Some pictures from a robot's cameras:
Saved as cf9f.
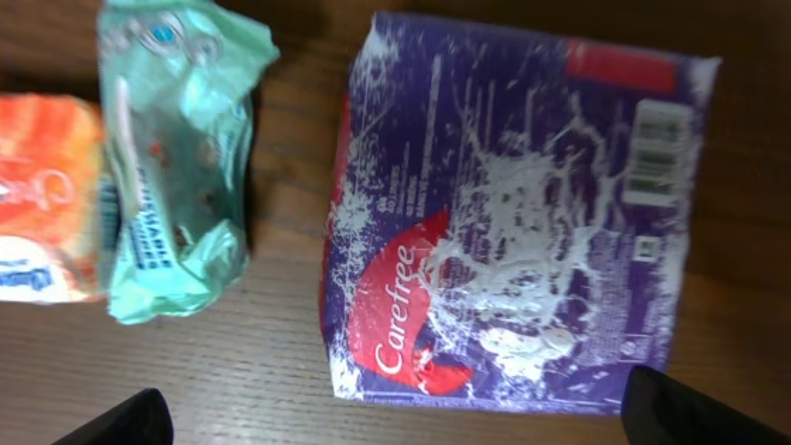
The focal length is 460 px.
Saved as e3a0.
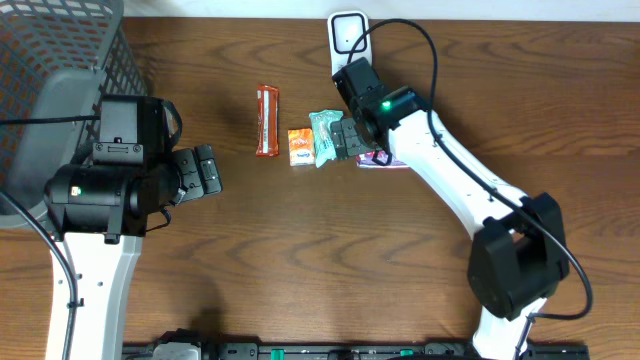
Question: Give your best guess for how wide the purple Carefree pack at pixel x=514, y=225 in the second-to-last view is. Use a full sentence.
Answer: A grasp on the purple Carefree pack at pixel x=514, y=225 in the second-to-last view requires a jaw opening of about 11.8 centimetres.

